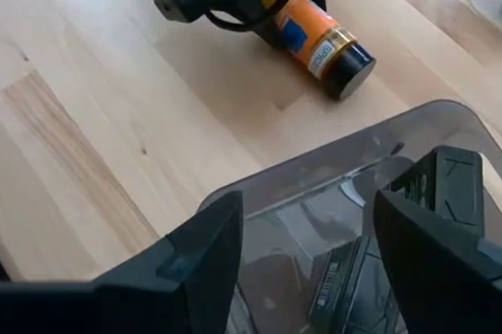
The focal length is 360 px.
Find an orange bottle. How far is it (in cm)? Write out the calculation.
Pixel: (319, 42)
Edges: (302, 62), (341, 26)
Span in pixels = √((341 − 302)² + (62 − 26)²) = 53 px
Physical span ≈ 4.3 cm
Distance from the camera = focal length × physical span ÷ span in pixels = 360 × 4.3 ÷ 53 = 29.2 cm
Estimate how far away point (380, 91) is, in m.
0.34
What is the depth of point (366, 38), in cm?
36.3
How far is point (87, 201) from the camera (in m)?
0.29
